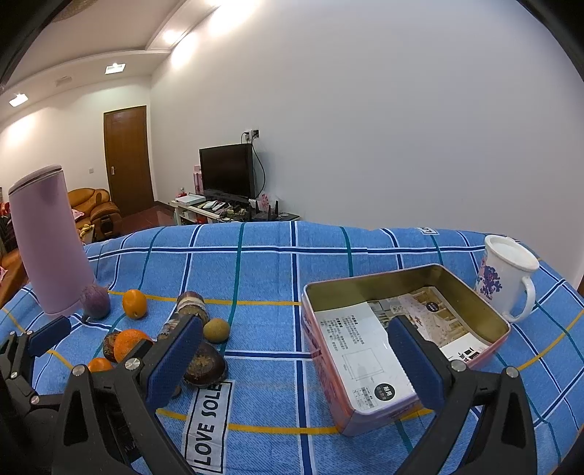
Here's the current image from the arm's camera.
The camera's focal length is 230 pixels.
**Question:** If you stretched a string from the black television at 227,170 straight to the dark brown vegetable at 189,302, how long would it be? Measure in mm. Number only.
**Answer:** 1782

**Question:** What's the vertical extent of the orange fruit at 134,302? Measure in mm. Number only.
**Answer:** 30

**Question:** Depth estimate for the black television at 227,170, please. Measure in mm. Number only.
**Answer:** 1774

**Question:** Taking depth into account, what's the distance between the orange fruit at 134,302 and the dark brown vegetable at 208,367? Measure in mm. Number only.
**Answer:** 149

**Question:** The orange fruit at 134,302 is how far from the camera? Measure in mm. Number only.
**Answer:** 229

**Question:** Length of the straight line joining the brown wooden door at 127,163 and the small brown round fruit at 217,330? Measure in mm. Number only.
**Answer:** 4488

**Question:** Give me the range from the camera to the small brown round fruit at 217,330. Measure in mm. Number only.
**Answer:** 211

